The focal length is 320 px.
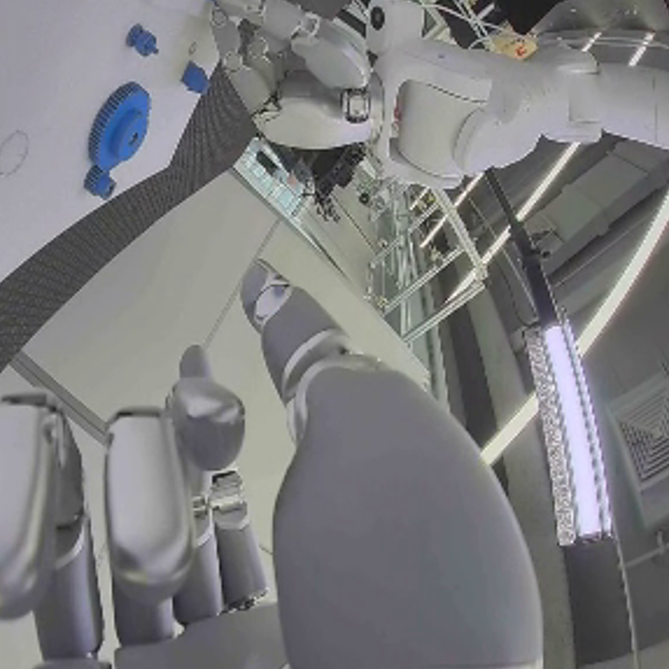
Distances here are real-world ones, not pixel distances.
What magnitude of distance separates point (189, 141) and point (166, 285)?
2.641ft

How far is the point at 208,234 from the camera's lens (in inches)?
47.74

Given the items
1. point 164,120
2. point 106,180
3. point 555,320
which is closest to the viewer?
point 106,180

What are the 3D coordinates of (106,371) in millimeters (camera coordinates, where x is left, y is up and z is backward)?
(749, -68, -861)

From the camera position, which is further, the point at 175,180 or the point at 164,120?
the point at 175,180

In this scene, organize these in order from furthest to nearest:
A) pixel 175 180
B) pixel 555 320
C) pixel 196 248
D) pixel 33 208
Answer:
1. pixel 196 248
2. pixel 555 320
3. pixel 175 180
4. pixel 33 208

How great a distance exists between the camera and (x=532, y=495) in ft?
6.669

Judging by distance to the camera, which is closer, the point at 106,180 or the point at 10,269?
the point at 10,269

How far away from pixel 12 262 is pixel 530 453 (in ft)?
9.248

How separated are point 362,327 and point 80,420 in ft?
3.814

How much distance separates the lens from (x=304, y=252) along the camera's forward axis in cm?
141.7

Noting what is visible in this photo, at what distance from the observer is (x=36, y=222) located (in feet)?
0.551

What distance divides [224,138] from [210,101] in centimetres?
18.2

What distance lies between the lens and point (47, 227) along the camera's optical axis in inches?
7.38

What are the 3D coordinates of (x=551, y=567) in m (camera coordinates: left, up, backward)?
(-1.565, -1.154, -1.666)

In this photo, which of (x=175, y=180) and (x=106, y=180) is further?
(x=175, y=180)

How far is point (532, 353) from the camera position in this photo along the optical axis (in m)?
0.645

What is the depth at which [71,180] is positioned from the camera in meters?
0.187

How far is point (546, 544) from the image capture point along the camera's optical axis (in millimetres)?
1774

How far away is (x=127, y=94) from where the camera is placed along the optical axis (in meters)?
0.185

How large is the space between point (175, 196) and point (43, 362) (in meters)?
0.638

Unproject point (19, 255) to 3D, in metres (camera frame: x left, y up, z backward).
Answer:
(0.235, 0.066, -0.165)

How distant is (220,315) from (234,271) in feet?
0.553
